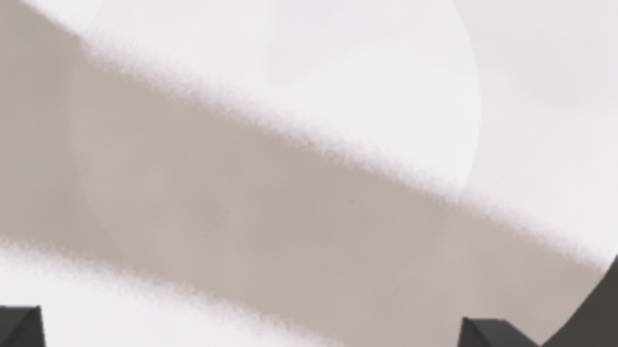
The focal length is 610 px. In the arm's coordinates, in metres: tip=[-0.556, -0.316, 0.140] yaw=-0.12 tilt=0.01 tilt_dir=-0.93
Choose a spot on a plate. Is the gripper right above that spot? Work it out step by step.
Plate: at (280, 116)
Spot straight below the gripper: (252, 165)
Offset right in the picture ~ 0.009 m
Offset up in the picture ~ 0.017 m
Picture right, in the arm's axes = (cos(yaw), sin(yaw)) = (cos(-0.12), sin(-0.12)) = (0.993, -0.120)
Picture up, in the arm's axes = (-sin(yaw), cos(yaw)) = (0.120, 0.993)
Move = offset right * picture right + offset up * picture up = 0.009 * (0.993, -0.120) + 0.017 * (0.120, 0.993) = (0.011, 0.016) m
Target = tip + move = (-0.556, -0.316) + (0.011, 0.016) = (-0.545, -0.300) m
Length of the move = sqrt(0.011**2 + 0.016**2) = 0.019 m
Lined up (within 0.02 m)? 0.019 < 0.02, so yes
